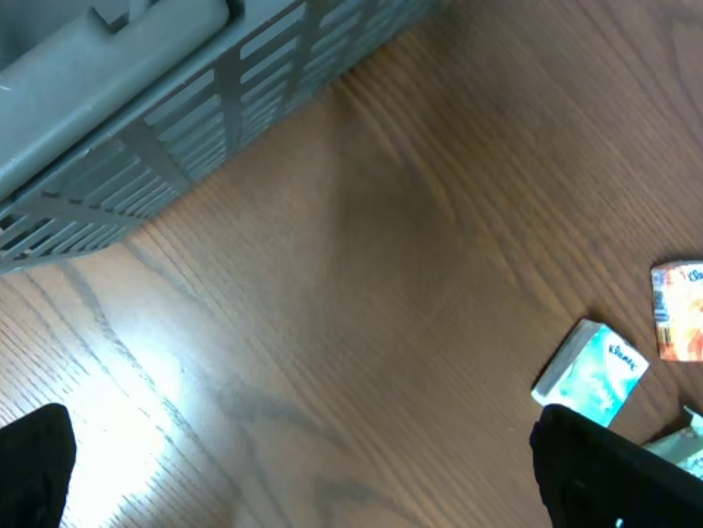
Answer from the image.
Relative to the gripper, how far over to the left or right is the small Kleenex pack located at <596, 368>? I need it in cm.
21.9 cm to the right

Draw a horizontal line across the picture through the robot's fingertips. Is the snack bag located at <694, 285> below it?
no

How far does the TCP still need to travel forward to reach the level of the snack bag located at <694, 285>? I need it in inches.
9.5 in

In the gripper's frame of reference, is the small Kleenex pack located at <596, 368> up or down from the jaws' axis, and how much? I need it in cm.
14.9 cm down

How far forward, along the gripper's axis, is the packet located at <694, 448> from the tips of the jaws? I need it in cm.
18.9 cm

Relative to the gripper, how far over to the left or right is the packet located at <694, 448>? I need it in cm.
29.9 cm to the right

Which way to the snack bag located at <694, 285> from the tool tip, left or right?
right

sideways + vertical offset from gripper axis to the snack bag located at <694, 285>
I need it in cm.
29.7 cm to the right, 9.7 cm down

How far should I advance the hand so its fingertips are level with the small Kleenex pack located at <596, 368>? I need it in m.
0.208 m

